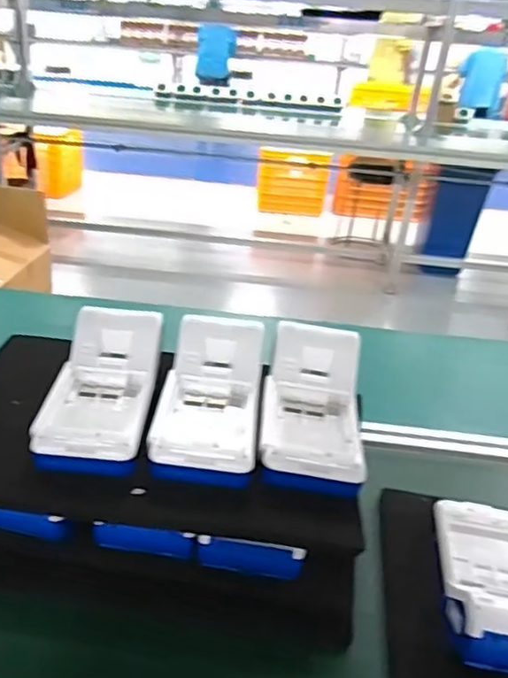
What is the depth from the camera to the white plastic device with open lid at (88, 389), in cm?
52.6
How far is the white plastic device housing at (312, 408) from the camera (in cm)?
52.4
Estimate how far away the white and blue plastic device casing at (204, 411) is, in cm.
52.2
